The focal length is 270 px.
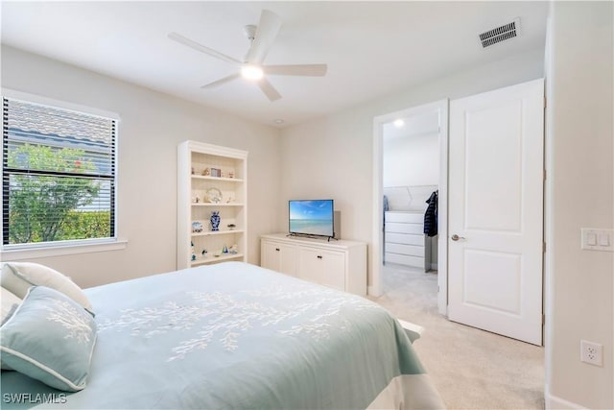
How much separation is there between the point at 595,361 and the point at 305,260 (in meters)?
2.76

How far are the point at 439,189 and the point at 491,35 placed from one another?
1436 mm

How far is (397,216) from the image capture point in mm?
5438

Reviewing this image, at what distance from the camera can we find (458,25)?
2080 mm

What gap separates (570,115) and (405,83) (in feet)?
5.92

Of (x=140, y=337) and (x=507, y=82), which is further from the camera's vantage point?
(x=507, y=82)

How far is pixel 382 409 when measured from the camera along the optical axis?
1.25m

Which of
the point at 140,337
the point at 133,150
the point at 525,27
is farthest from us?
the point at 133,150

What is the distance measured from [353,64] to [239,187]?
7.69ft

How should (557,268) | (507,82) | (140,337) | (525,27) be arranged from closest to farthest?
1. (140,337)
2. (557,268)
3. (525,27)
4. (507,82)

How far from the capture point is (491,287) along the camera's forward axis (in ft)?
8.34

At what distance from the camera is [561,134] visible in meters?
1.54

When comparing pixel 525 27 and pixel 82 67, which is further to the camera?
pixel 82 67

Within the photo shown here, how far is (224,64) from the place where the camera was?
2639mm

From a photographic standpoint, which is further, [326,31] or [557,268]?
[326,31]

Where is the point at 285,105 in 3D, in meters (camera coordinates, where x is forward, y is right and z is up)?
(3.69, -0.30, 1.38)

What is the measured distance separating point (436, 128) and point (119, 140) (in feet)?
16.6

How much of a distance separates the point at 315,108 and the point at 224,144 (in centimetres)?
144

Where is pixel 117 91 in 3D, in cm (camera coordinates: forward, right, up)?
(296, -211, 126)

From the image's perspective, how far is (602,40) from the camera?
144 cm

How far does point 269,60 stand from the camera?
2580 millimetres

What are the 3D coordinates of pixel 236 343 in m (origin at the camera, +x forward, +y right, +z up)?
(1.09, -0.29, -0.57)

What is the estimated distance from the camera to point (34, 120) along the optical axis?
8.29ft
